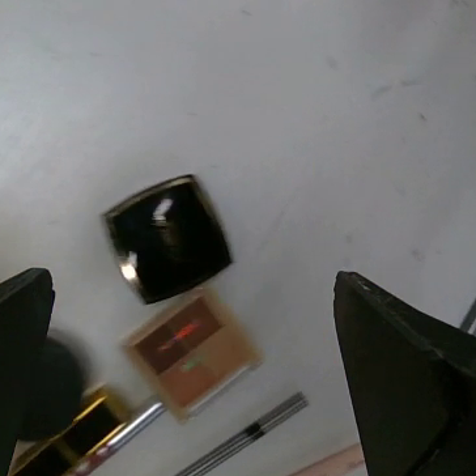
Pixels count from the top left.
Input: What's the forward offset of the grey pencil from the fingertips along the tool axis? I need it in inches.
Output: 0.6 inches
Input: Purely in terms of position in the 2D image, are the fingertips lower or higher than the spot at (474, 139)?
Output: lower
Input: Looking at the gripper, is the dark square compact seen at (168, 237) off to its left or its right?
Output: left
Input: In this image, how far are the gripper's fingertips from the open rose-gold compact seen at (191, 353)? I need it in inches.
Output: 7.5 inches
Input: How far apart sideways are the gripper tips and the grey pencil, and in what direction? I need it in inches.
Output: right: 0.5 inches
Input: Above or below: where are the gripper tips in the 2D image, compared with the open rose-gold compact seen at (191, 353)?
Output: above
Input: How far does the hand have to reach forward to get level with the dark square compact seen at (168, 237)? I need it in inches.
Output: 4.3 inches
